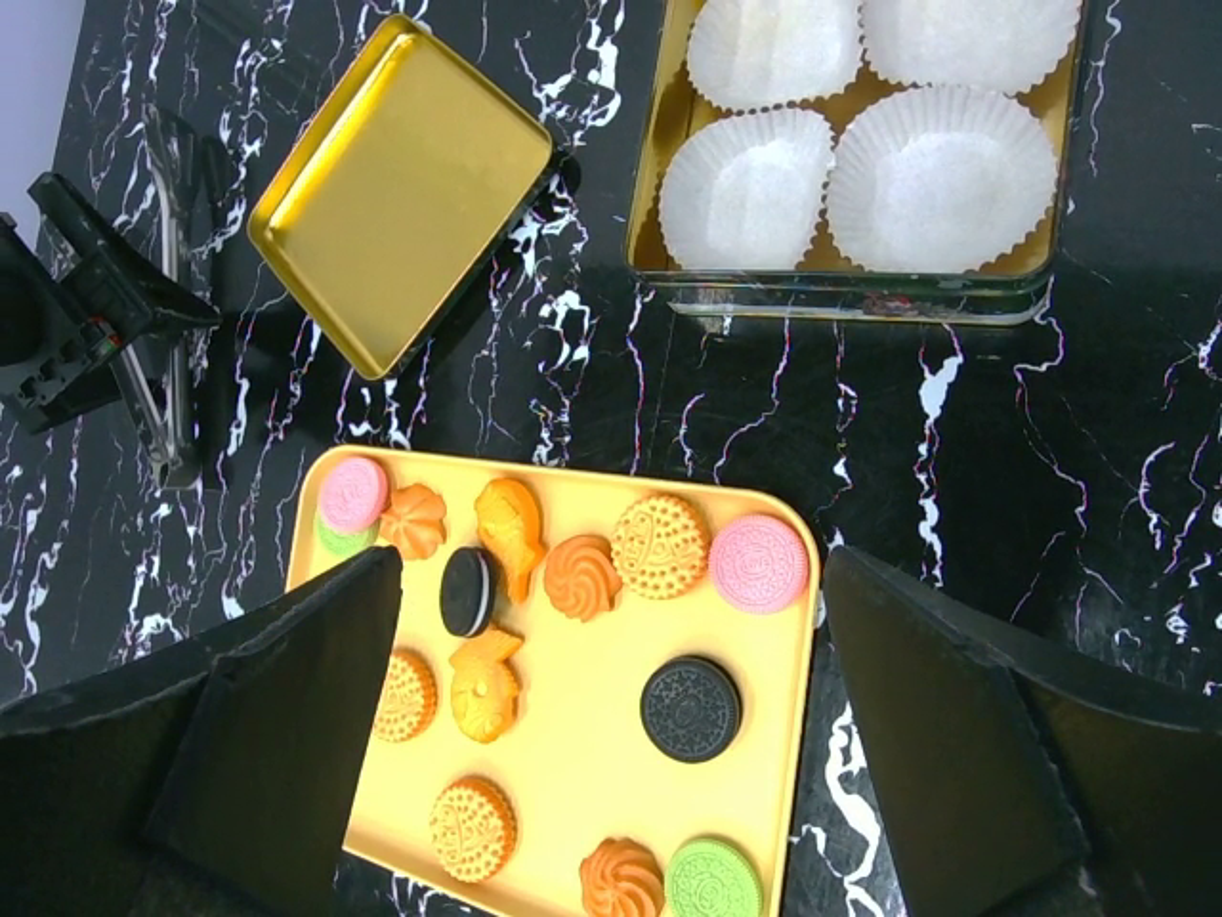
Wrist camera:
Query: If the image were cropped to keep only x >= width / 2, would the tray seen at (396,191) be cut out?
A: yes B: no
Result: A
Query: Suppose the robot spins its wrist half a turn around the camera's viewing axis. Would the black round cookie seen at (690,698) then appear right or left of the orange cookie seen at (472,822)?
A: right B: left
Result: B
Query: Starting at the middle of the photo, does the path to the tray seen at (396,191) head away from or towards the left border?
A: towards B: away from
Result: A
